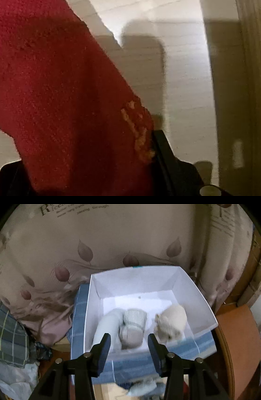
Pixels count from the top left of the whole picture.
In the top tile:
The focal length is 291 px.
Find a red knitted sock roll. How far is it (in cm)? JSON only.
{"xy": [53, 76], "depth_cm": 9.4}
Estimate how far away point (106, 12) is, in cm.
15.9
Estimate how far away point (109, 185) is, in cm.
9.4
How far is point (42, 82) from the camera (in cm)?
9.3
